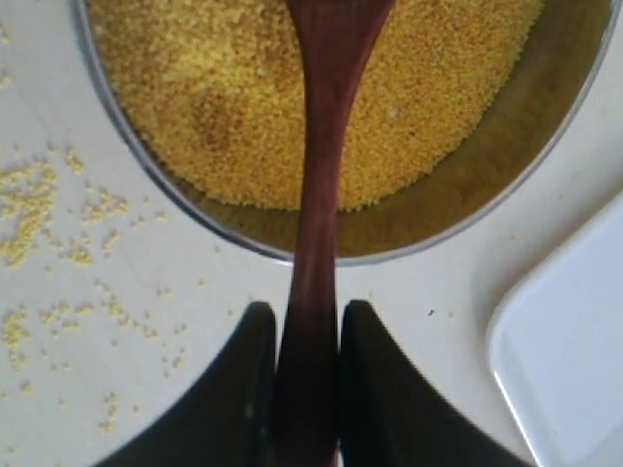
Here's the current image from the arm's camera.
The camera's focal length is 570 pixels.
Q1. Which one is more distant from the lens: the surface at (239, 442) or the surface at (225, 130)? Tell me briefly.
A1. Looks like the surface at (225, 130).

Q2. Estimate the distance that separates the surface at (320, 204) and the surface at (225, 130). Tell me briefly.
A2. Best guess: 4.4 centimeters.

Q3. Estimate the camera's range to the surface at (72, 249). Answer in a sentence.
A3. The surface at (72, 249) sits about 17.9 centimeters away.

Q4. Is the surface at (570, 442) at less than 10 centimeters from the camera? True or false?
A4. False

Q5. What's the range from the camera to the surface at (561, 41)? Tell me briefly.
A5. Around 16.2 centimeters.

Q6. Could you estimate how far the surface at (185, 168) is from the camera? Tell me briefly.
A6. 13.3 centimeters, roughly.

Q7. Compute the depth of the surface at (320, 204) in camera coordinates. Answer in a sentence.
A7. It's about 10.5 centimeters away.

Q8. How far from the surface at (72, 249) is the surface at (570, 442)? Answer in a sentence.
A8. It comes to 31.0 centimeters.

